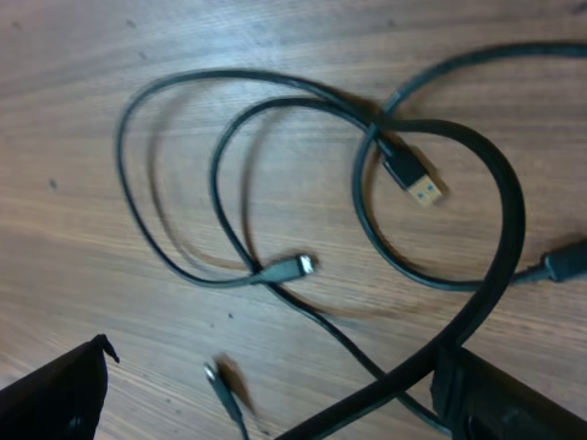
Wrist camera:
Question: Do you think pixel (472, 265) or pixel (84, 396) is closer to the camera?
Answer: Pixel (84, 396).

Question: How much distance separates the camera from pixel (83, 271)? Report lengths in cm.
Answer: 37.2 cm.

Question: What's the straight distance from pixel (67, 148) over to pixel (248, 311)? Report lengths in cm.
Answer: 20.7 cm.

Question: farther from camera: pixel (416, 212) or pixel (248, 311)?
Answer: Pixel (248, 311).

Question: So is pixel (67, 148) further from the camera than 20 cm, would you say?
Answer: Yes.

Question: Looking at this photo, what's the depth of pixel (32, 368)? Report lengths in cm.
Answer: 48.9 cm.

